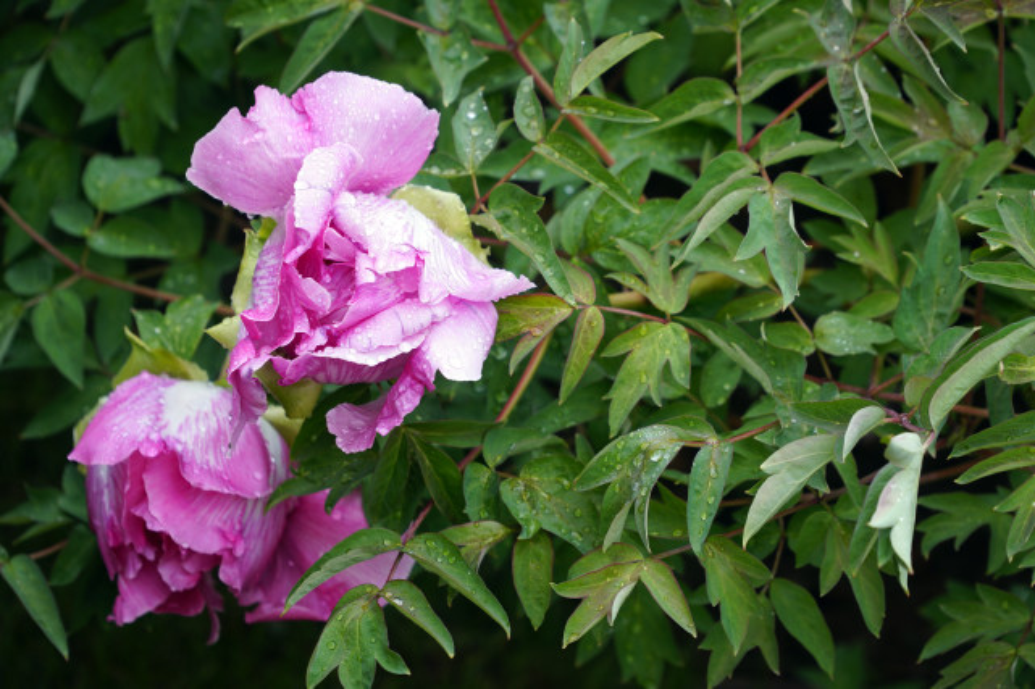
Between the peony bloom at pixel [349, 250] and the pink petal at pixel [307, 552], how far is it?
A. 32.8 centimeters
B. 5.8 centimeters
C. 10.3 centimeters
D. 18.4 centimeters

D

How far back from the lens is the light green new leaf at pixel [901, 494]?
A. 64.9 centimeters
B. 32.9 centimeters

A

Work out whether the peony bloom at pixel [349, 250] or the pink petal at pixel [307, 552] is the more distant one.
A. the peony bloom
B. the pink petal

B

